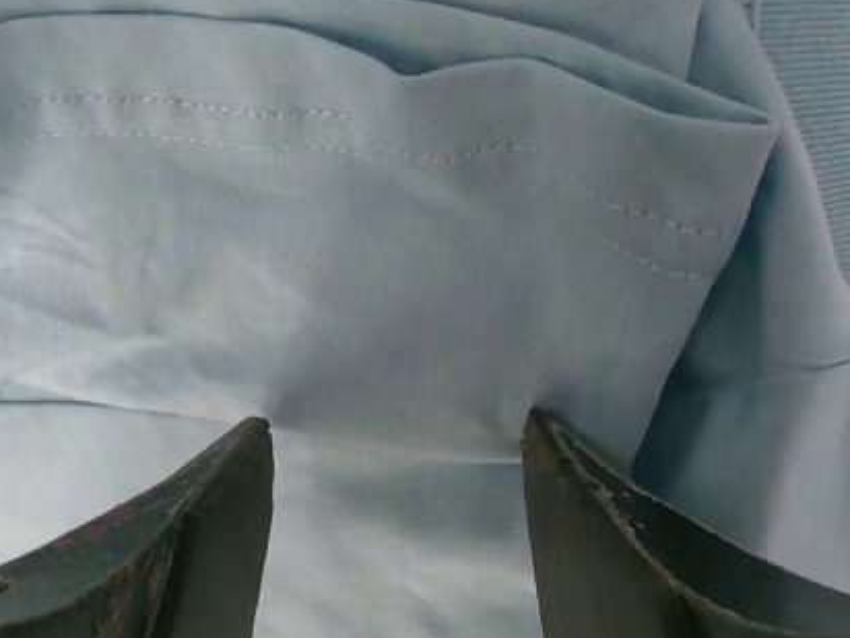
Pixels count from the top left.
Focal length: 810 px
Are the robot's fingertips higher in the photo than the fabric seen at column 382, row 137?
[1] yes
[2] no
[2]

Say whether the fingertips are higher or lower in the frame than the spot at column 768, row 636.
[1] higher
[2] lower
[1]

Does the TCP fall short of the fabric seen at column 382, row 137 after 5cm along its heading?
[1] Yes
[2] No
[2]

